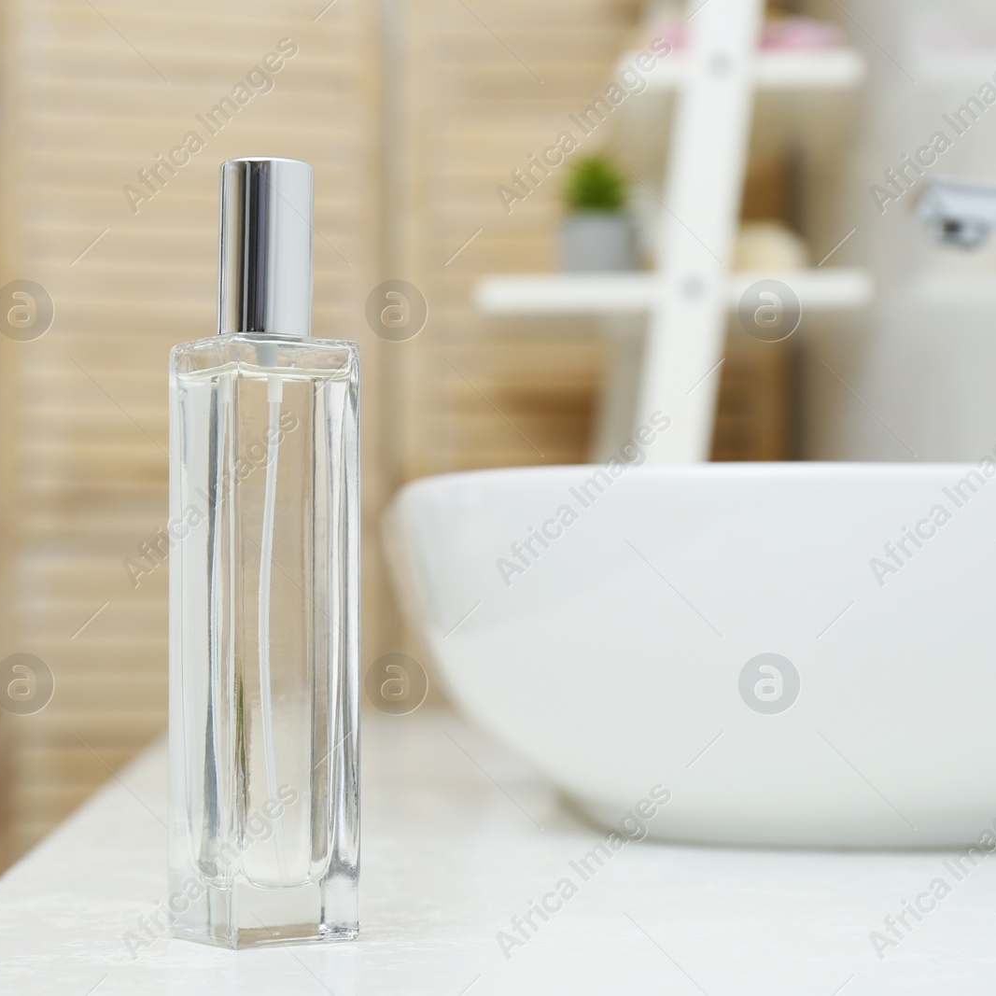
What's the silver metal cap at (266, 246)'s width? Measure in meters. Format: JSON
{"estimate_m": 0.019}
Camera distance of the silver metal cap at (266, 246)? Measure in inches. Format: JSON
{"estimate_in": 16.6}
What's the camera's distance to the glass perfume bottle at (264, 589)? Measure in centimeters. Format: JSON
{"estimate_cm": 42.2}
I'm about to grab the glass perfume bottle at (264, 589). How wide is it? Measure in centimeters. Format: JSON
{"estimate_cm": 3.8}
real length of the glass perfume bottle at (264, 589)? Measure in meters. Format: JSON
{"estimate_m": 0.164}
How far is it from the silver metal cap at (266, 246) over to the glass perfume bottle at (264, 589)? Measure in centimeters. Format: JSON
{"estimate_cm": 7.2}
